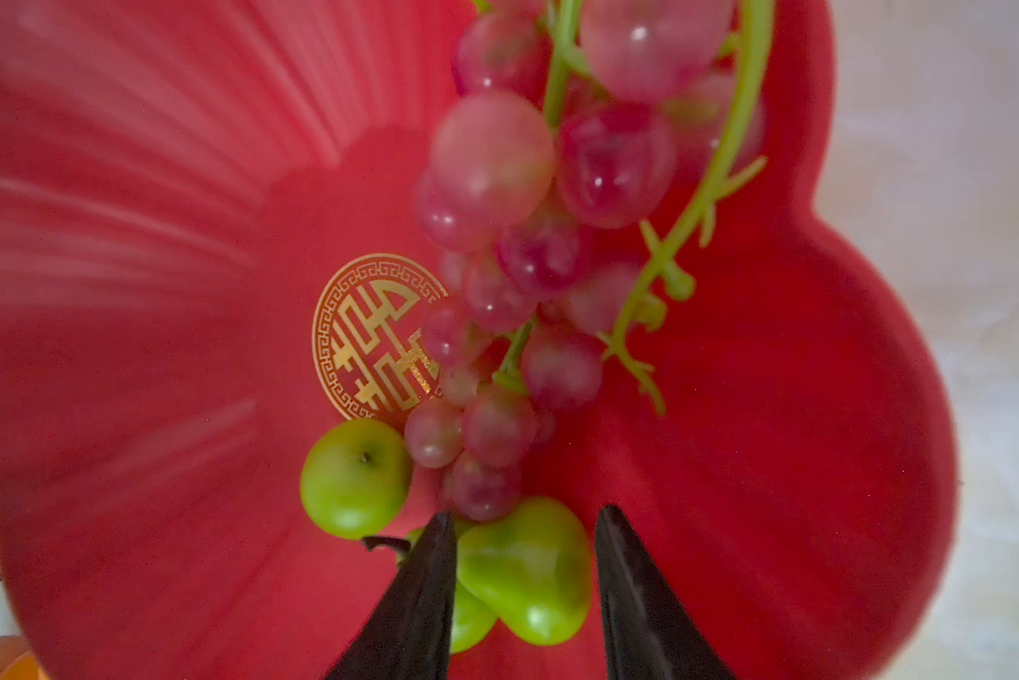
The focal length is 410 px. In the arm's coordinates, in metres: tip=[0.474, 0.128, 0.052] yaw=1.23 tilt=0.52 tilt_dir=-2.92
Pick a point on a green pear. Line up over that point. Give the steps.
Green pear: pixel (527, 572)
Going straight down, the gripper lands at: (534, 505)
Gap right in the image ≈ 0.001 m
Gap up in the image ≈ -0.011 m
Image right, in the arm's axes = (cos(yaw), sin(yaw)) = (cos(1.23), sin(1.23)) = (0.334, 0.942)
Image up, in the arm's axes = (-sin(yaw), cos(yaw)) = (-0.942, 0.334)
Move = gap right × image right + gap up × image up = 0.001 × (0.334, 0.942) + (-0.011) × (-0.942, 0.334) = (0.011, -0.003) m
New position = tip + move = (0.474, 0.128) + (0.011, -0.003) = (0.485, 0.125) m
Length of the move = √(0.011² + (-0.003)²) = 0.011 m
Lined up before moving (within 0.02 m)? 0.011 < 0.02, so yes
